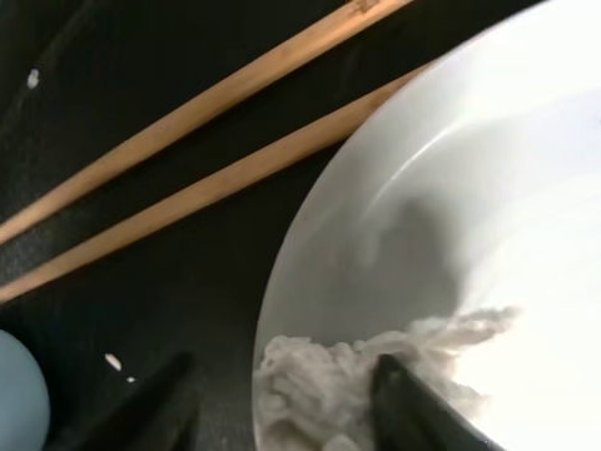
Operator: Which way is the white plate near (537, 226) from the fingertips, left or right, and how far?
1) left: 6.1 centimetres 2) right: 6.1 centimetres
Robot: 2)
Operator: In this camera frame, is the white plate near (537, 226) above or below where the gripper is pointing, i.e. should it move up or down?
1) up 2) down
Robot: 1)
Operator: What's the sideways correction so the jaws line up with the white tissue wad near (318, 377) in centimeters?
Robot: Right: 0.8 centimetres.
Operator: Project the fingertip-to-white plate near (537, 226) vector onto the approach axis: how long is it in centimeters?
Robot: 1.7 centimetres.
